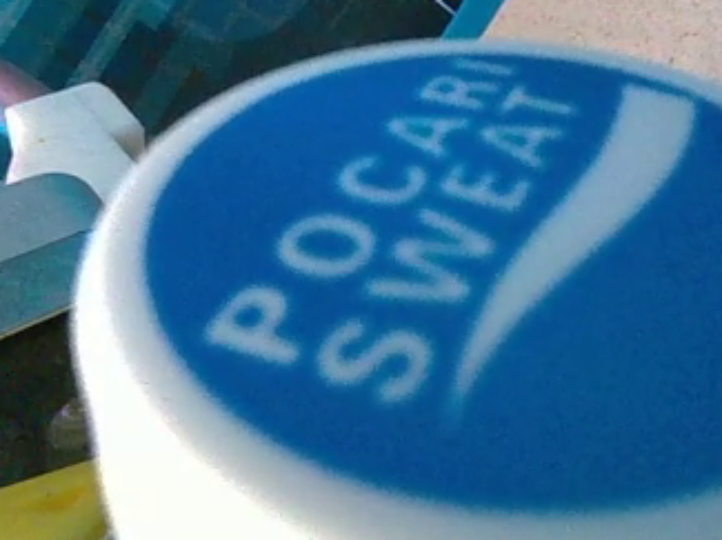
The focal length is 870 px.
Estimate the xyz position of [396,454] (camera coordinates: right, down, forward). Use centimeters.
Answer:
(0.2, 0.9, 4.6)

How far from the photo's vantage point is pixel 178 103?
2.328 ft

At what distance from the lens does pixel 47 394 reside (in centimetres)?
10.9

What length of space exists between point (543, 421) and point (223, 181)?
0.087ft

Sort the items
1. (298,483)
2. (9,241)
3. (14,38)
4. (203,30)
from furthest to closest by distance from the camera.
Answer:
(203,30)
(14,38)
(9,241)
(298,483)

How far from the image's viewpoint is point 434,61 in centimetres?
6.8

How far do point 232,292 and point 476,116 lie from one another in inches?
0.88

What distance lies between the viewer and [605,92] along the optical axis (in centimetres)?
6.4

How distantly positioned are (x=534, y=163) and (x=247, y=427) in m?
0.026

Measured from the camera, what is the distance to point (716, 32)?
50.9 cm

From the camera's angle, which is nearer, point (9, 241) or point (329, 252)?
point (329, 252)

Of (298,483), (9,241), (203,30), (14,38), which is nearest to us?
(298,483)

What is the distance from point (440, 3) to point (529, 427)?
781mm

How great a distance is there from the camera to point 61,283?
103 millimetres

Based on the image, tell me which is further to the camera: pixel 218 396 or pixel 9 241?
pixel 9 241

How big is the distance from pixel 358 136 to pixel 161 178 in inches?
0.54

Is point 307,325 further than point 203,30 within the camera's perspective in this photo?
No

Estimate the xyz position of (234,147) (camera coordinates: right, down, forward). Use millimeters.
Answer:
(-9, -9, 61)

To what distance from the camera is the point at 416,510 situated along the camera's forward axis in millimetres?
44

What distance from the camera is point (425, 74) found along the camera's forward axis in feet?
0.218

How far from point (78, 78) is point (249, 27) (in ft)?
0.465

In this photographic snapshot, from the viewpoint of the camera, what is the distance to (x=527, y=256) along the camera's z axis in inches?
2.10

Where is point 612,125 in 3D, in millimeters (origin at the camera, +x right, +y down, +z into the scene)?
(18, -10, 61)
